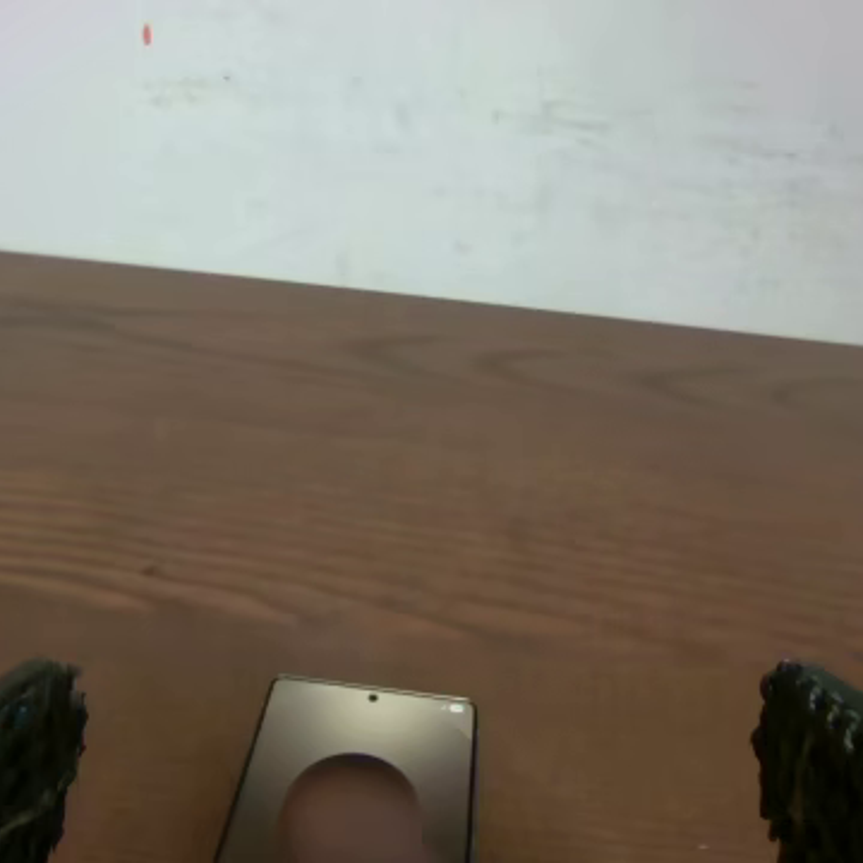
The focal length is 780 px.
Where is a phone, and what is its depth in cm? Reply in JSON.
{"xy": [355, 792], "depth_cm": 25.7}
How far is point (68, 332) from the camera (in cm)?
50.3
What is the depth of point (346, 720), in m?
0.27
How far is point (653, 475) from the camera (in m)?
0.44
